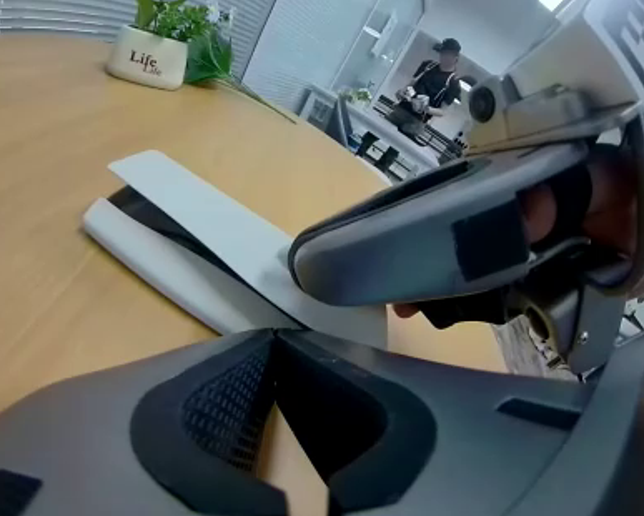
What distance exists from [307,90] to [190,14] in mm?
1689

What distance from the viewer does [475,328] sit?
0.287 meters

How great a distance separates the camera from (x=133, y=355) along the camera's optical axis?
8.9 cm

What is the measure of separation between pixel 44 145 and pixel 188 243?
0.159m

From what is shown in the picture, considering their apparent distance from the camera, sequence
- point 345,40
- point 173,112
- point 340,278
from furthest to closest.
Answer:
1. point 345,40
2. point 173,112
3. point 340,278

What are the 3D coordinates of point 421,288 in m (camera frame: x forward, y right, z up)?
(0.085, 0.033, -0.011)

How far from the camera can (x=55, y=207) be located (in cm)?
9.5

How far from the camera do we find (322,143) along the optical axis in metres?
0.486

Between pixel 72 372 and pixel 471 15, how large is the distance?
5.584 meters

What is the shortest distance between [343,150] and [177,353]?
556 millimetres

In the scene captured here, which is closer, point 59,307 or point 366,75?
point 59,307

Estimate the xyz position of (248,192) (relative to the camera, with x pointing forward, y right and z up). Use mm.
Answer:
(219, -67, 61)

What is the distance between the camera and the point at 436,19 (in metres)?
2.977

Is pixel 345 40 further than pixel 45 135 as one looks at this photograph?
Yes

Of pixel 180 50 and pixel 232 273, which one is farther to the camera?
pixel 180 50

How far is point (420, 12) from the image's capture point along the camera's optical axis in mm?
2706

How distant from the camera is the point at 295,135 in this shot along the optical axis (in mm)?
435

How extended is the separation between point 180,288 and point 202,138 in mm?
211

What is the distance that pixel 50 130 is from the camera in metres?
0.116

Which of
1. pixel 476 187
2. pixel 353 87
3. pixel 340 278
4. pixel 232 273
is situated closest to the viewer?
pixel 476 187

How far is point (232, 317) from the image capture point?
4.65 inches

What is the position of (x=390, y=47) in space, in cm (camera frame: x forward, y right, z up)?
(261.1, 103.6, 270.1)

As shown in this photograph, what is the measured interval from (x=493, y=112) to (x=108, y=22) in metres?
0.872
